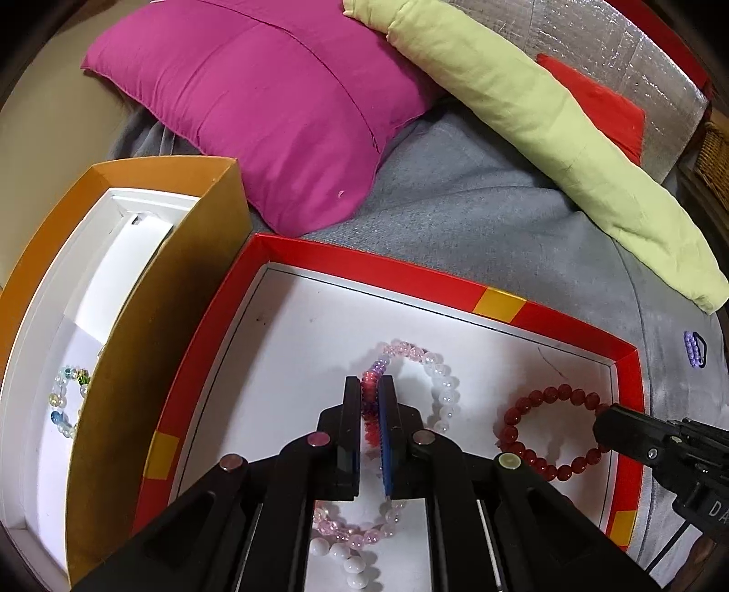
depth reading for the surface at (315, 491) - 6.5 cm
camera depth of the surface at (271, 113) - 14.8 cm
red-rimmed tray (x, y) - (396, 269)
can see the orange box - 1
